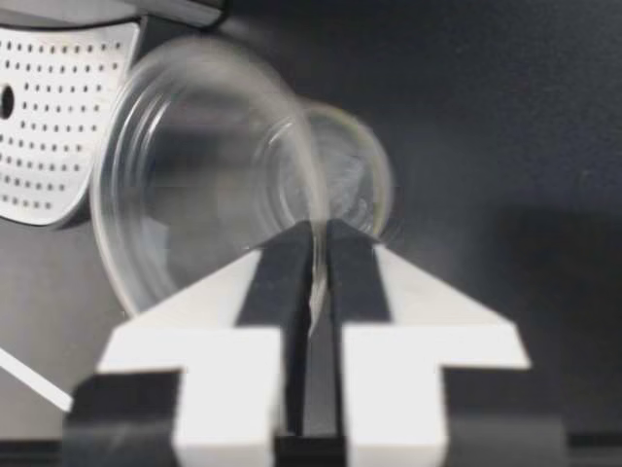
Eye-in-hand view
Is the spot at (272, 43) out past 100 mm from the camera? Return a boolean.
True
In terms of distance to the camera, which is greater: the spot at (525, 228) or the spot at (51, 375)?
The spot at (51, 375).
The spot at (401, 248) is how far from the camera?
223 mm.
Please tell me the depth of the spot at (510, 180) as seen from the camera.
200 mm.
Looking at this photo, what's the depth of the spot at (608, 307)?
184 mm.
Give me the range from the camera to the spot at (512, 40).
198 mm.
